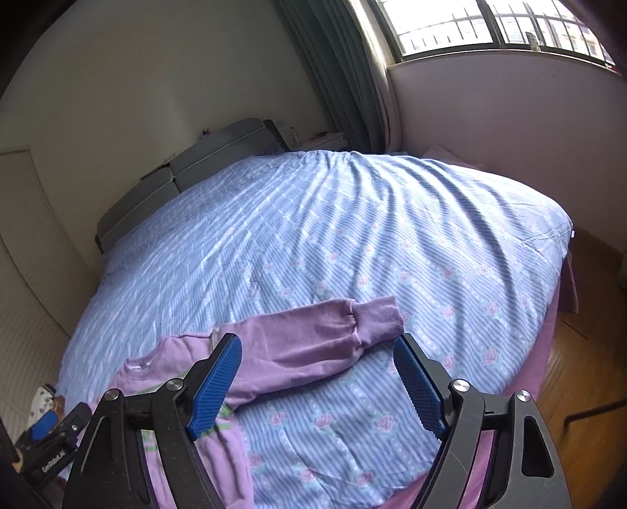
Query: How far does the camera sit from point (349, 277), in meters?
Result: 0.372 meters.
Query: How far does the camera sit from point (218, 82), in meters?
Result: 1.606 meters.
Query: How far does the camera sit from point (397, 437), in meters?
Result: 0.194 meters.
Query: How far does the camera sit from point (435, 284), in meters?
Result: 0.308 meters.
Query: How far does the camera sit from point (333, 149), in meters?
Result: 2.025 meters.
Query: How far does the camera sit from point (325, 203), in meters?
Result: 0.580 meters.
